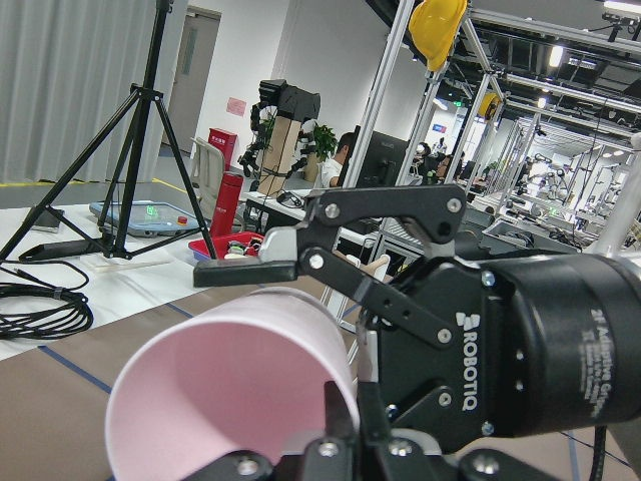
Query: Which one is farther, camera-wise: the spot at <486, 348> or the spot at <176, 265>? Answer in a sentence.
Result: Between the spot at <486, 348> and the spot at <176, 265>, the more distant from the lens is the spot at <176, 265>.
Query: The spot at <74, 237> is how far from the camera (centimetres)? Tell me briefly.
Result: The spot at <74, 237> sits 117.5 centimetres from the camera.
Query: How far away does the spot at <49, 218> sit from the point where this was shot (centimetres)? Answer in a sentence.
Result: The range from the camera to the spot at <49, 218> is 117.8 centimetres.
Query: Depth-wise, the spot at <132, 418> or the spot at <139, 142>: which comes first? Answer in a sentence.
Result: Between the spot at <139, 142> and the spot at <132, 418>, the nearer to the camera turns out to be the spot at <132, 418>.
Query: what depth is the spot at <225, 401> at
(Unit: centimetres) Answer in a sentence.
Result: The estimated depth of the spot at <225, 401> from the camera is 19.4 centimetres.
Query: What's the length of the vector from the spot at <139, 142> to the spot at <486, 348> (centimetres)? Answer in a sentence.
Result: The distance of the spot at <139, 142> from the spot at <486, 348> is about 97.7 centimetres.
